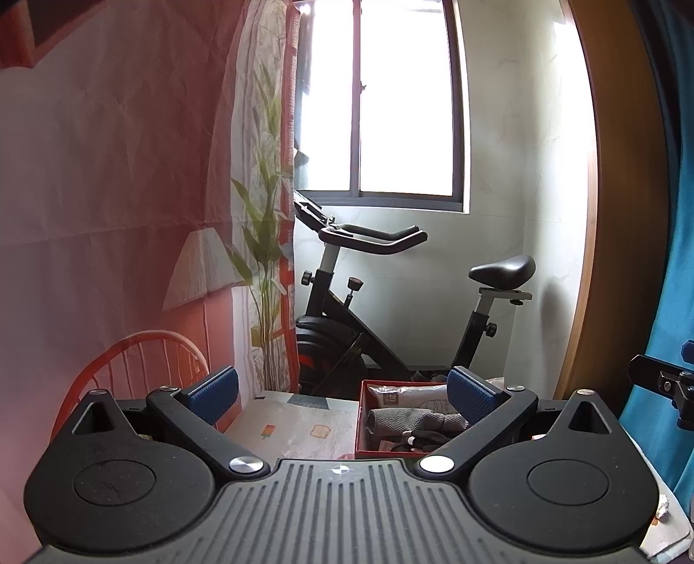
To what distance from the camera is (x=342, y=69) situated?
1361mm

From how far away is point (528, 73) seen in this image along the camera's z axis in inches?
38.89

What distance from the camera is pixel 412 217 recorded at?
1.32m

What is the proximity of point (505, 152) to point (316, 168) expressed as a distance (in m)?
0.90

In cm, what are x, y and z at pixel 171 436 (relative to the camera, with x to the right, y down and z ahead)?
(-4.6, 3.9, 7.2)

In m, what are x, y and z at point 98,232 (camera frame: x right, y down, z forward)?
(-0.288, -0.069, 0.298)

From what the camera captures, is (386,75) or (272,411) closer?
(272,411)

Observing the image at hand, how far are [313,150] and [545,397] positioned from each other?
148.1 cm

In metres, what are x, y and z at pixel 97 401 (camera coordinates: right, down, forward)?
(-0.073, 0.033, 0.072)

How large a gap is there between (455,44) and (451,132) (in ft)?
1.65

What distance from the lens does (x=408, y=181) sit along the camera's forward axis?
4.729 ft

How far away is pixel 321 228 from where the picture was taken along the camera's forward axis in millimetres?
1041

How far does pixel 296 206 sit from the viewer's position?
998 mm

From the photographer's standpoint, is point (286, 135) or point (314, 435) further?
point (286, 135)

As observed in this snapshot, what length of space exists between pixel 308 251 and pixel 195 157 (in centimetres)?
96.7

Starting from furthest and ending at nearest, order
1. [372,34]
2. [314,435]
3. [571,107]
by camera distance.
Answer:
[372,34] → [571,107] → [314,435]

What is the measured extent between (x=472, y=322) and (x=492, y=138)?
79.7cm

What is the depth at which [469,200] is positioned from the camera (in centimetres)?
126.2

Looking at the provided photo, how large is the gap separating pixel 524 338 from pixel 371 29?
165.7cm

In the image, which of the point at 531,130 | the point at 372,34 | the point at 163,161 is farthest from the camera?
the point at 372,34

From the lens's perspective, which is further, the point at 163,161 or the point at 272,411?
the point at 272,411

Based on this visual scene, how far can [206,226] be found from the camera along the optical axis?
53.5 cm

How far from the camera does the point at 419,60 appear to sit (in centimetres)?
127.0
